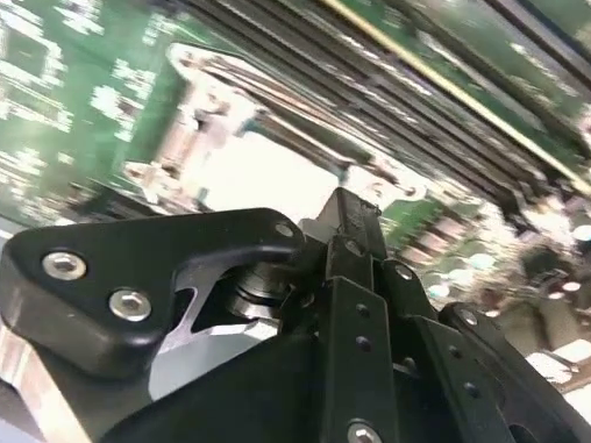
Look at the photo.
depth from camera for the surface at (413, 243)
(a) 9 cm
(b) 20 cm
b
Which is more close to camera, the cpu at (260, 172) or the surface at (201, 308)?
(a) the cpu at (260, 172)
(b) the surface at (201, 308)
b
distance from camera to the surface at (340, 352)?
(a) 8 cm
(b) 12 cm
a
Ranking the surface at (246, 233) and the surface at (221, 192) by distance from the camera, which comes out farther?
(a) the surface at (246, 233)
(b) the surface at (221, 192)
b
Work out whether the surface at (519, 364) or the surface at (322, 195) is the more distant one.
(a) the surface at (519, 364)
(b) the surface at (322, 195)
b
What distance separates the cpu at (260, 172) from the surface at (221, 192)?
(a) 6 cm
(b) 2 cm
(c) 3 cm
b
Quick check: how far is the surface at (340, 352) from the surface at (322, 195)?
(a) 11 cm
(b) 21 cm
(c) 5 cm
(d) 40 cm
a
